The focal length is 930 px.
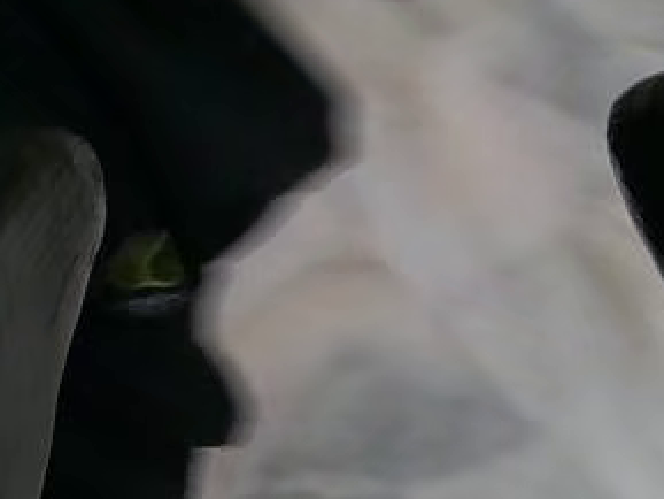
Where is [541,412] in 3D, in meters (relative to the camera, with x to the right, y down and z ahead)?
(0.178, 0.140, 0.810)

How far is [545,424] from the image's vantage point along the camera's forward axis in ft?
2.642

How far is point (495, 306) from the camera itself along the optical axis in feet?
2.788

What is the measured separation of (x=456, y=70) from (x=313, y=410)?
38.3 centimetres

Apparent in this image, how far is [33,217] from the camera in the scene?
7.6 centimetres

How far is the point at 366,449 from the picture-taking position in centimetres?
80.7

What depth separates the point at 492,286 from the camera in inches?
33.76

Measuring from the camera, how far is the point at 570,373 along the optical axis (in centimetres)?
82.1

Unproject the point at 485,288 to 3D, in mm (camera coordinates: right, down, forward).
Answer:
(138, 35, 857)

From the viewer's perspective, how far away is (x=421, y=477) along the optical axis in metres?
0.795

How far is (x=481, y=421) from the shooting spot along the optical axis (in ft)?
2.656

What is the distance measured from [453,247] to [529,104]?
174 mm

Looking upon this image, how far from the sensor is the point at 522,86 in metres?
0.942

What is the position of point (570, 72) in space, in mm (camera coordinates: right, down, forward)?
(239, -179, 944)
